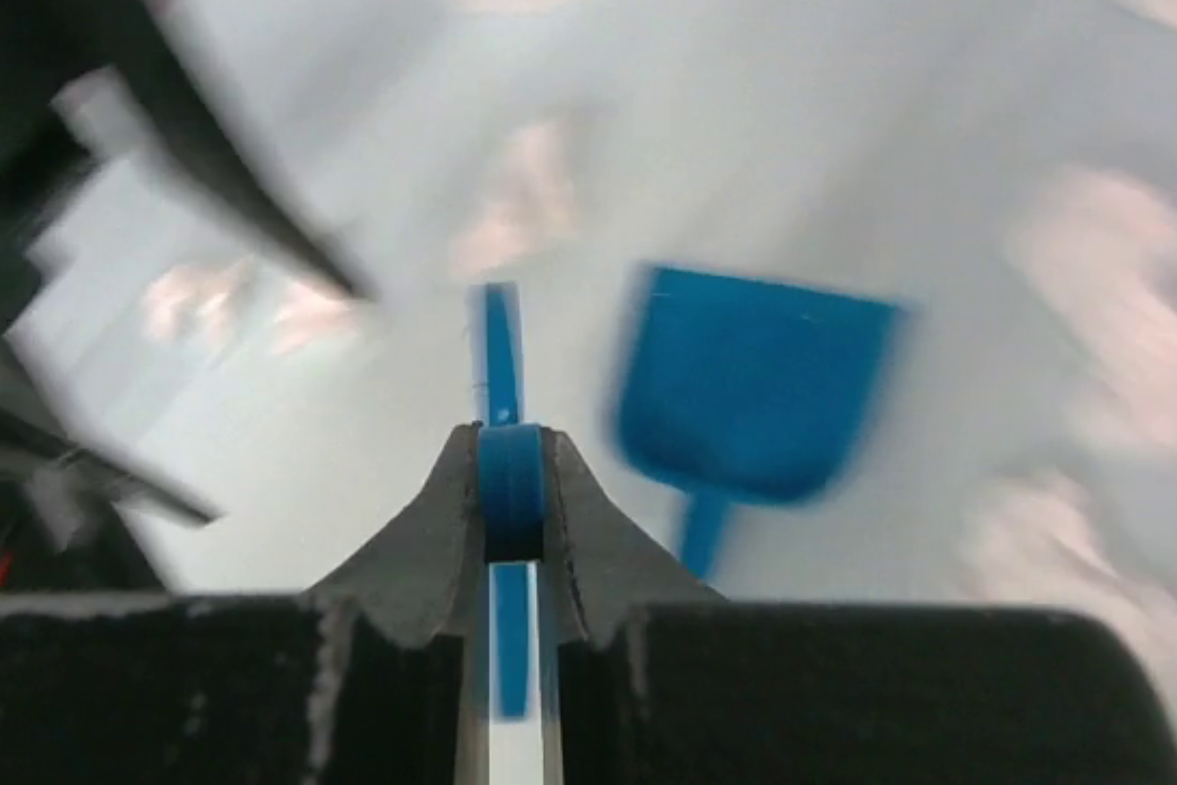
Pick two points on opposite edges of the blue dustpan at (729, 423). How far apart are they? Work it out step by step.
Actual size ~ 11.1 cm
Edge pixels: (620, 397), (851, 453)
Size in pixels = sqrt((851 - 620)**2 + (453 - 397)**2) = 238 px
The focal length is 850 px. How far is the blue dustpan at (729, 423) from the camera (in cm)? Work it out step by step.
Depth = focal length * actual size / size in pixels = 850 * 11.1 / 238 = 39.6 cm
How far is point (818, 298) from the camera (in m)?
0.407
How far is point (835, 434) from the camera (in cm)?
38.3
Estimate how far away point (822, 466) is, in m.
0.381
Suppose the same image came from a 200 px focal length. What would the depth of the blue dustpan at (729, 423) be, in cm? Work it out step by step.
Depth = focal length * actual size / size in pixels = 200 * 11.1 / 238 = 9.3 cm
